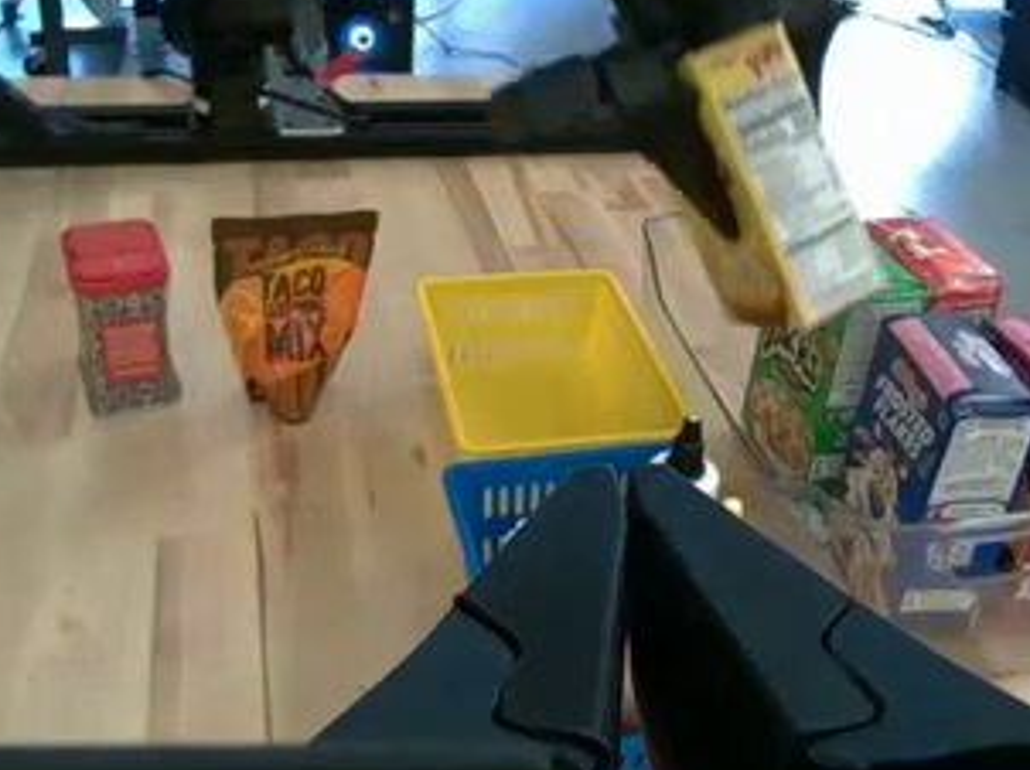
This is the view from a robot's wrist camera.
Q: If the left half of the photo were blacked out, could you still see the taco mix packet at [291, 260]?
A) no B) yes
A: A
Q: If this photo were cropped to just its right half, would most of the green carton at [806, 362] survive the crop?
A) yes B) no
A: A
